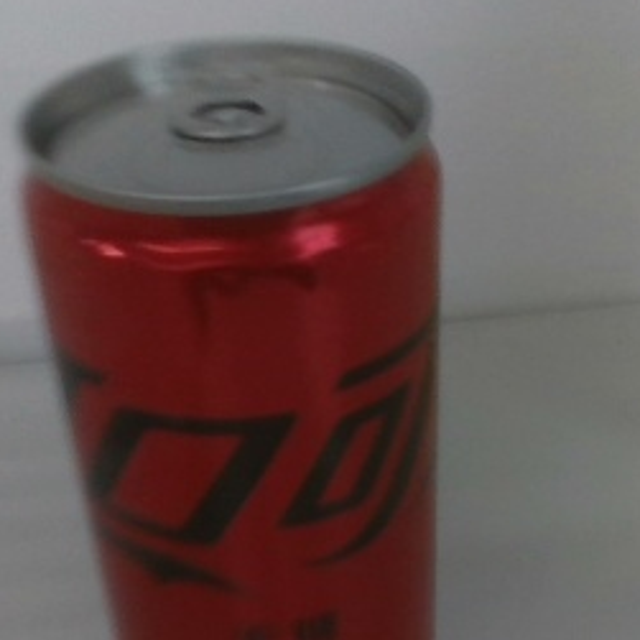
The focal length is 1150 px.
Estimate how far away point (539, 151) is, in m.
0.36
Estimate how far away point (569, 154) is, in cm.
36.3
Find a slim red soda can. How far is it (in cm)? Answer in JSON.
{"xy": [230, 184], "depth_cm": 13.6}
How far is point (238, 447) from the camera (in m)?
0.14
